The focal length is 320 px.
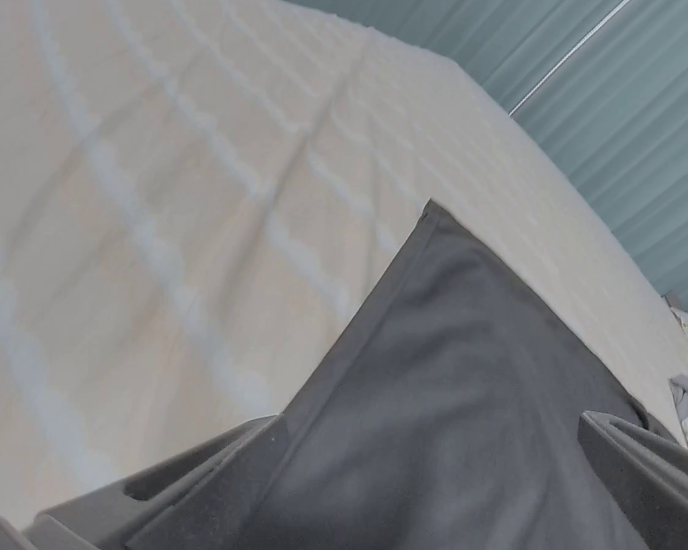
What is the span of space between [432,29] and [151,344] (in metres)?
1.734

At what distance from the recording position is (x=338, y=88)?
34.8cm

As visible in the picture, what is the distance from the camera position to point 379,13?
1.368 m

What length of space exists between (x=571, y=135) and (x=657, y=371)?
118.7 cm

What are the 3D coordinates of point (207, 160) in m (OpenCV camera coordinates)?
(-0.092, -0.073, 0.201)

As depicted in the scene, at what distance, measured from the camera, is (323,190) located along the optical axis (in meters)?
0.238

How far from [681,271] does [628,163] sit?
71.1 centimetres

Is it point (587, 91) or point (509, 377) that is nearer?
point (509, 377)

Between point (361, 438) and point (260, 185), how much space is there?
164mm

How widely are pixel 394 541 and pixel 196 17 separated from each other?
18.85 inches

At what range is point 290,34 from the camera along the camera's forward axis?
380 millimetres

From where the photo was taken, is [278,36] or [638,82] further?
[638,82]

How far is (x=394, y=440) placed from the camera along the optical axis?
0.153 metres

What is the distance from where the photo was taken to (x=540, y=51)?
1032mm

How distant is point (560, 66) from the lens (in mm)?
1009

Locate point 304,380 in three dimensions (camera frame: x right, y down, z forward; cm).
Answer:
(-2.1, 5.2, 15.7)

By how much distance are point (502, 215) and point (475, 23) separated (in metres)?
1.376

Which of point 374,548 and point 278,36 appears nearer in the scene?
point 374,548

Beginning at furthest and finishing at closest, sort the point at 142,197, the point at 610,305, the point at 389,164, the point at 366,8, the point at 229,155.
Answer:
the point at 366,8, the point at 610,305, the point at 389,164, the point at 229,155, the point at 142,197

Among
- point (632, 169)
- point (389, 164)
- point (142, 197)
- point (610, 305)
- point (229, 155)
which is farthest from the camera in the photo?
point (632, 169)

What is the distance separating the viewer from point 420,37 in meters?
1.314

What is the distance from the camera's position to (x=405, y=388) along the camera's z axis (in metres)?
0.173

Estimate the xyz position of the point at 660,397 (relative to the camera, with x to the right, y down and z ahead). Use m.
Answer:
(0.540, 0.233, 0.359)
